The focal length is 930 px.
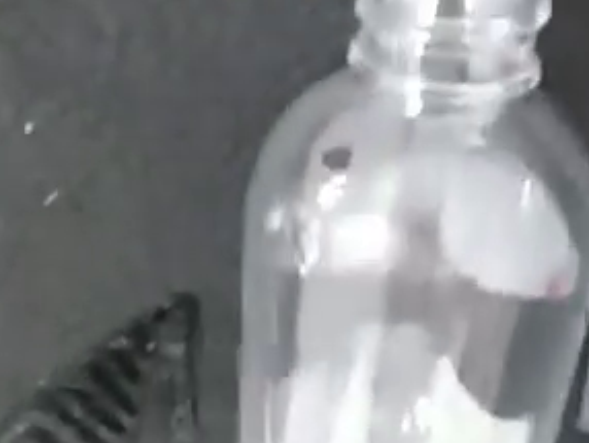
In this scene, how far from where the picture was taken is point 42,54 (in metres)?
0.12

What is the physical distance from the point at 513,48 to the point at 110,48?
5.3 cm

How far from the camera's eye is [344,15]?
11.6 cm

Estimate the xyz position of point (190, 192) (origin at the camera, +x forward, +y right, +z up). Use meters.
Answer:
(0.134, -0.015, 0.004)

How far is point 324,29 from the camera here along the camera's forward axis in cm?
11.8

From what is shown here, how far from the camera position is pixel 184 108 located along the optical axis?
0.13 m

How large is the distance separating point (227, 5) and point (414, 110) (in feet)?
0.10

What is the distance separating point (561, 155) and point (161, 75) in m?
0.05

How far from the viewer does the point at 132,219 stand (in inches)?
5.43

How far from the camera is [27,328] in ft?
0.50

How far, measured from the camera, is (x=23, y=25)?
0.12 meters

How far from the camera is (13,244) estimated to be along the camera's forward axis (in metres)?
0.14

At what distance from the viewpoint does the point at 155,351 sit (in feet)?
0.38

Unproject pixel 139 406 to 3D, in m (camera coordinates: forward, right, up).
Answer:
(0.108, -0.018, -0.021)

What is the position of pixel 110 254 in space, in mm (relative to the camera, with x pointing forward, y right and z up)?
(142, -28, -5)

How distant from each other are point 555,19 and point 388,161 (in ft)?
0.09
